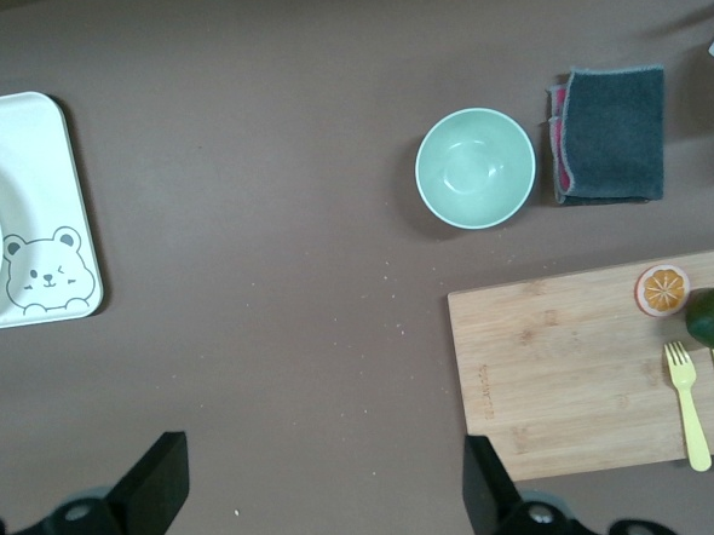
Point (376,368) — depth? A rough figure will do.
Approx. 56 centimetres
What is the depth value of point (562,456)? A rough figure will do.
Approx. 54 centimetres
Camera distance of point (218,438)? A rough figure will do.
Approx. 59 centimetres
